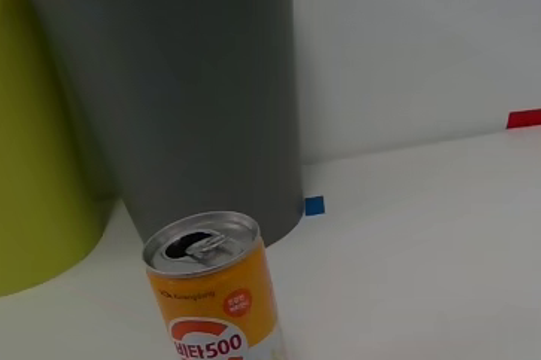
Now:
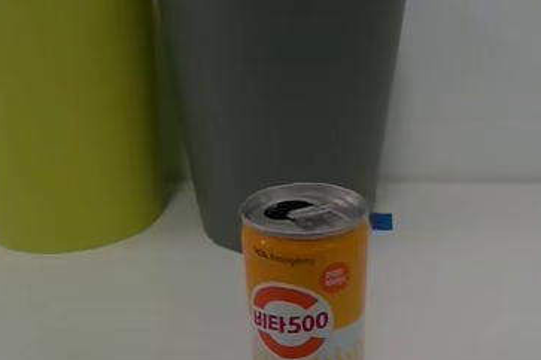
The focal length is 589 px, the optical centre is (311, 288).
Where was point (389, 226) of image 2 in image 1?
[320, 209]
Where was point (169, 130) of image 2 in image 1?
[93, 151]
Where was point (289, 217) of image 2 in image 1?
[188, 253]
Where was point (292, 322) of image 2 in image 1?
[209, 348]
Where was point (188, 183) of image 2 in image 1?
[122, 201]
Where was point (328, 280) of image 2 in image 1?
[232, 306]
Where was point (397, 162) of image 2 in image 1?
[322, 142]
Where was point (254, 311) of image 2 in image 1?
[174, 343]
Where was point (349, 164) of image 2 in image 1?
[267, 161]
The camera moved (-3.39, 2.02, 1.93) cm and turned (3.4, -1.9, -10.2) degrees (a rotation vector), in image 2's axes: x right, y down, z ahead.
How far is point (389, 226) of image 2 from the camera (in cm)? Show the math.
Match in image 1: (320, 209)
Lens distortion: small
With the camera's turn undone = (320, 209) rotated by (-3.4, 1.9, 10.2) degrees = (350, 249)
Disparity in x = 350 - 389 = -39 px
Pixels from centre = 350 - 311 = 39 px
Depth = (focal length · move right - pixels from centre · move ahead) / disparity = (589 · (-3.39) - 39 · 1.93) / (-39) = (-1996.71 - 75.27) / (-39) = -2071.98 / (-39) = 53.1 cm
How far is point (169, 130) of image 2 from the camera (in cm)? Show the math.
Match in image 1: (93, 151)
Lens distortion: small
With the camera's turn undone = (93, 151) rotated by (-3.4, 1.9, 10.2) degrees = (141, 155)
Disparity in x = 141 - 169 = -28 px
Pixels from centre = 141 - 311 = -170 px
Depth = (focal length · move right - pixels from centre · move ahead) / disparity = (589 · (-3.39) - (-170) · 1.93) / (-28) = (-1996.71 - (-328.1)) / (-28) = -1668.61 / (-28) = 59.6 cm
